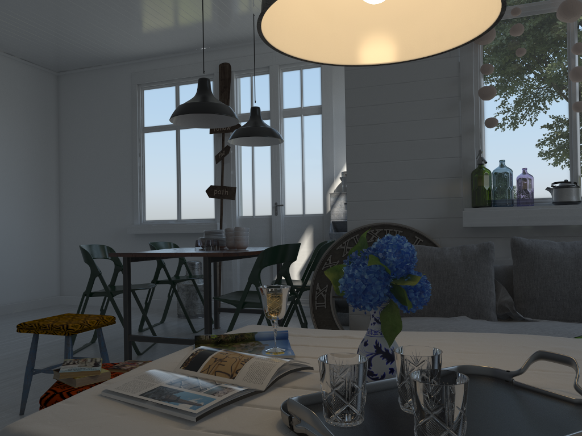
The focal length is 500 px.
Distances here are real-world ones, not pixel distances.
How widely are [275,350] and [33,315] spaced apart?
6.48 m

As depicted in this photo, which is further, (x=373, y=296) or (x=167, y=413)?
(x=373, y=296)

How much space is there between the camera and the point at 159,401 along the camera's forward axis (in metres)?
1.04

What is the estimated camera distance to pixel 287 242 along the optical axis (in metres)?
6.70

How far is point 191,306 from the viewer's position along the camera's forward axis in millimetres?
6374

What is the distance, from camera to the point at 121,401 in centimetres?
110

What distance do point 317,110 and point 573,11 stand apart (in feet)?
11.8

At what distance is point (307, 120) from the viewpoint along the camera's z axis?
6.63 meters

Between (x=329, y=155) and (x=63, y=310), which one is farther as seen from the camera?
(x=63, y=310)

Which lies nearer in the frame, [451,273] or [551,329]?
[551,329]

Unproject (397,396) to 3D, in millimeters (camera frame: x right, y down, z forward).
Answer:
(229, 364, 1083)

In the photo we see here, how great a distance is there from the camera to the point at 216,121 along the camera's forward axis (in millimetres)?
5032

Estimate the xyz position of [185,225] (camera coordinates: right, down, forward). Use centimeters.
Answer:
(-147, -3, 700)

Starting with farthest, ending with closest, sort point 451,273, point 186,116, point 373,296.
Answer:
1. point 186,116
2. point 451,273
3. point 373,296

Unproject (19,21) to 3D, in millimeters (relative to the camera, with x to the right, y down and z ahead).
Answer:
(-3271, -2479, 6061)

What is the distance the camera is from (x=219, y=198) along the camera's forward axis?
6766 mm

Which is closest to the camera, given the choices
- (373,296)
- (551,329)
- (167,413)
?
(167,413)

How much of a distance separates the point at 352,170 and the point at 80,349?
302 cm

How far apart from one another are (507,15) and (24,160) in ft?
21.9

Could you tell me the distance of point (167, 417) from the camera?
1.01 meters

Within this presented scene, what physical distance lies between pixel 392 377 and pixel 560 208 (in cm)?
271

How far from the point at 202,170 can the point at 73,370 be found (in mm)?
5609

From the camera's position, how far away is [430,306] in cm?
307
